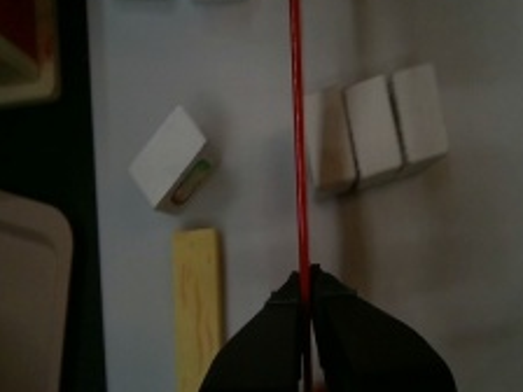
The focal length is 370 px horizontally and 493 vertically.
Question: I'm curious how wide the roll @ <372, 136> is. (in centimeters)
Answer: About 2.2 cm.

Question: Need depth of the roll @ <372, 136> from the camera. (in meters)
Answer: Approximately 0.182 m.

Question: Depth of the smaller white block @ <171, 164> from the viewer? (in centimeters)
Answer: It's 18.9 cm away.

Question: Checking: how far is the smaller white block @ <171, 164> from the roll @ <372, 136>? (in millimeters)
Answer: 103 mm or so.

